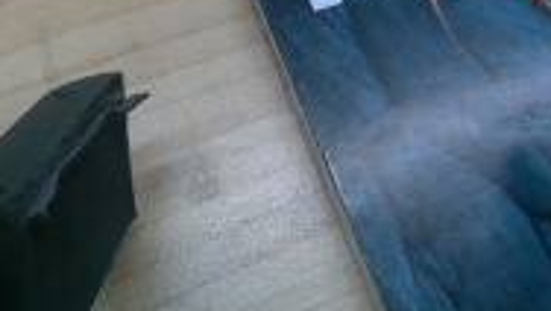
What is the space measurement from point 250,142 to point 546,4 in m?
0.062

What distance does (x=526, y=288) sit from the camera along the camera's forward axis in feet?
0.336

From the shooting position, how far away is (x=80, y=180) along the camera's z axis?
76 mm

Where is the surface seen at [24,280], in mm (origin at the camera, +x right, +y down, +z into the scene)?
(-25, 12, 65)

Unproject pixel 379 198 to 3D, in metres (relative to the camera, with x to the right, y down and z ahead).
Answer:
(0.017, 0.007, 0.106)

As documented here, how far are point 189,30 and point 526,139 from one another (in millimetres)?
65

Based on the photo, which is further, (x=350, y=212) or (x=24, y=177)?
(x=350, y=212)

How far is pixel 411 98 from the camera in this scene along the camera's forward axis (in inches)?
4.41

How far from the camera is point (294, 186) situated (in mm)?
114

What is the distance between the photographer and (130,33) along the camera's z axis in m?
0.122

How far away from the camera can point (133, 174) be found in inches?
4.47

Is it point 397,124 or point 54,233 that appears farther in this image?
point 397,124

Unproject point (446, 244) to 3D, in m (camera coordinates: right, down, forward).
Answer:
(0.028, 0.014, 0.104)

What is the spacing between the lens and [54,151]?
2.85 inches

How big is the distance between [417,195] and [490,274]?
0.017 m

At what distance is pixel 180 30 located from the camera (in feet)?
0.403

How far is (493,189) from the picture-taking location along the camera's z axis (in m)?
0.107

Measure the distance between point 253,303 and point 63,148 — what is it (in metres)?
0.046

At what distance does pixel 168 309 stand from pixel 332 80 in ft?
0.155

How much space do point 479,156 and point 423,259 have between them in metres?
0.021

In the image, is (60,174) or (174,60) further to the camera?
(174,60)
